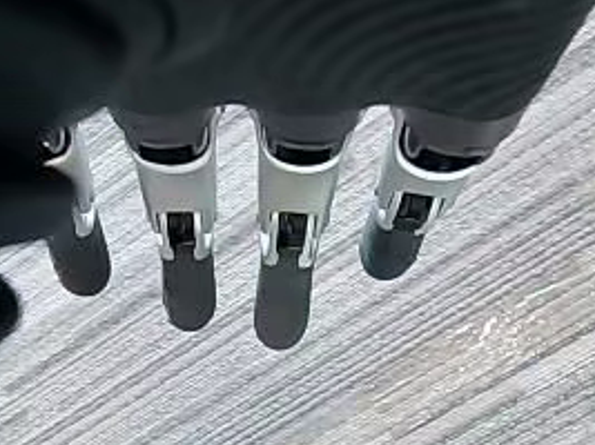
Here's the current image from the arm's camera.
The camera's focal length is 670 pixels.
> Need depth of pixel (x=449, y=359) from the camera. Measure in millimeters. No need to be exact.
567 millimeters.
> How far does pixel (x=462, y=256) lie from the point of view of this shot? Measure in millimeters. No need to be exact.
594 millimeters.
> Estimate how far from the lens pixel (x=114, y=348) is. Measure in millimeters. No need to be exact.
645 millimeters.
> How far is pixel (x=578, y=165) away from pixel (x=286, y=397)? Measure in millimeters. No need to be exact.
312 millimeters.
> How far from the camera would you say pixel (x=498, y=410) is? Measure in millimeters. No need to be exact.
544 millimeters.
